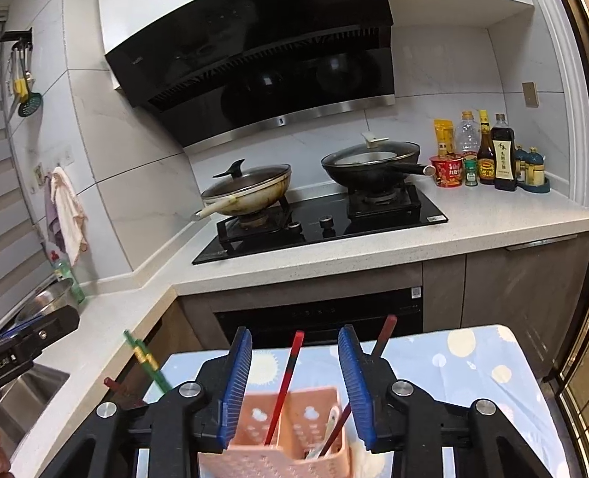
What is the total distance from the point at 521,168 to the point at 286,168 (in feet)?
2.75

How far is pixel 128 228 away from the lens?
80.1 centimetres

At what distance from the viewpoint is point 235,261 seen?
0.80 m

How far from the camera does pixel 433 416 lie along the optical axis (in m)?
0.06

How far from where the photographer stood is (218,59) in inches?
28.82

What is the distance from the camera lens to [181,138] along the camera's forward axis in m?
1.09

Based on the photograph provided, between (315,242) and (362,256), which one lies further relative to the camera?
(315,242)

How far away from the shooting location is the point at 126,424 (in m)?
0.06

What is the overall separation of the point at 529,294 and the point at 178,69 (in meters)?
1.27

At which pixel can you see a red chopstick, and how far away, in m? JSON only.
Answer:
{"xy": [285, 385], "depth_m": 0.240}

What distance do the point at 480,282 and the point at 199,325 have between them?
83.0cm

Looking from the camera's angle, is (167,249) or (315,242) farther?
(167,249)

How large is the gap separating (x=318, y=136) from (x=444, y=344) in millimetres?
937

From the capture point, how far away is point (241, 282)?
0.72 m

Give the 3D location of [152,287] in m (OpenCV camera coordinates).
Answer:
(-0.428, 0.139, 0.776)

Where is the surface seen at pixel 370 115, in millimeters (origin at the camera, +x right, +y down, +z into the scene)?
(302, -500, 1043)

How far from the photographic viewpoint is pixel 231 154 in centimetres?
119.1

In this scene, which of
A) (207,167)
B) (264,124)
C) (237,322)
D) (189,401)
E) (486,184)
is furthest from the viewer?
(207,167)
